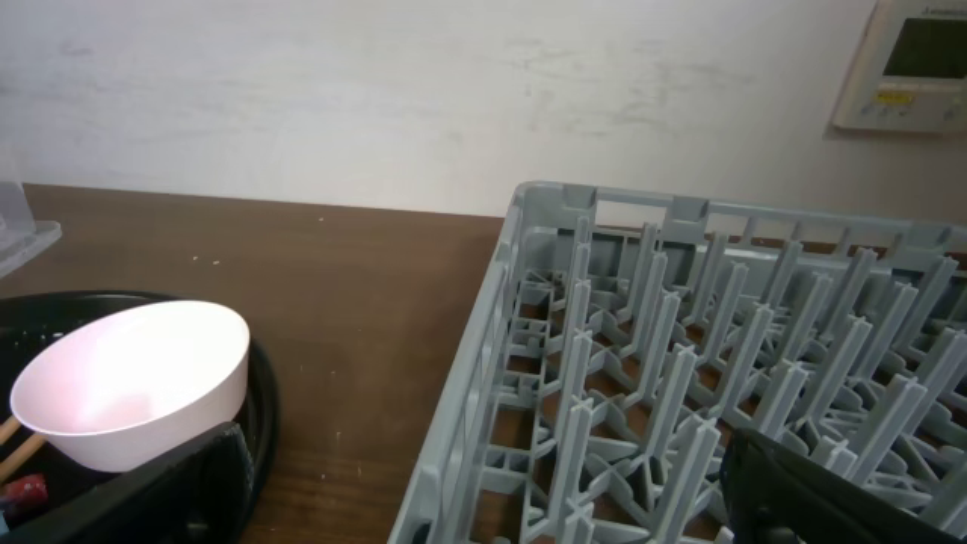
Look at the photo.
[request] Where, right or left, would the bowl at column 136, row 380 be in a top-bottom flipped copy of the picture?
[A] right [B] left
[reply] B
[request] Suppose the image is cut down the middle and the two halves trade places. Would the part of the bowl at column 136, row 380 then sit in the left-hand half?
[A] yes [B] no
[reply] B
